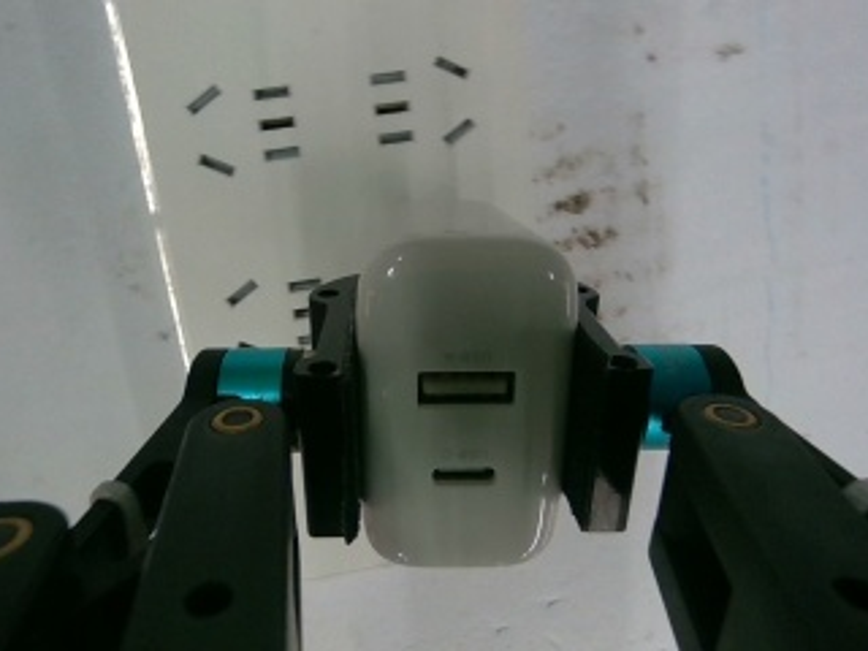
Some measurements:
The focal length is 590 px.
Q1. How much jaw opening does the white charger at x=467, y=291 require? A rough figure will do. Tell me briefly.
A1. Maybe 31 millimeters.

